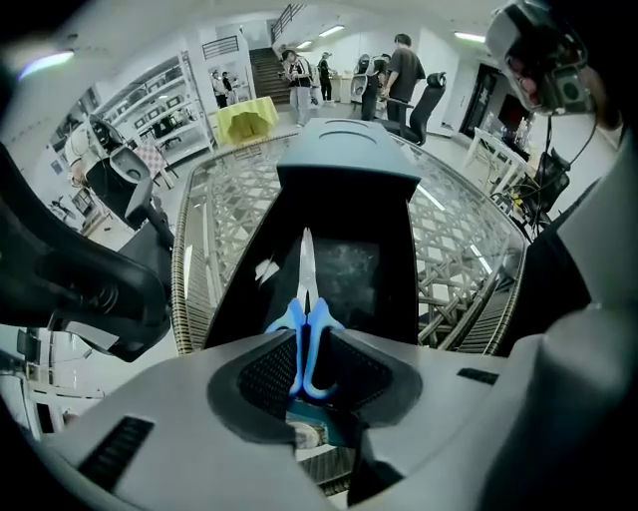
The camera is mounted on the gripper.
For the surface at [186, 238] versus the surface at [187, 292], closer to the camera is the surface at [187, 292].
For the surface at [211, 255] versus the surface at [228, 139], closer to the camera is the surface at [211, 255].
For the surface at [218, 189] versus the surface at [384, 146], closer to the camera is the surface at [384, 146].
The distance from the camera to the surface at [304, 151] is 153 mm.
A string stretched from the surface at [228, 139] to the surface at [384, 146] would measure 1899 mm.
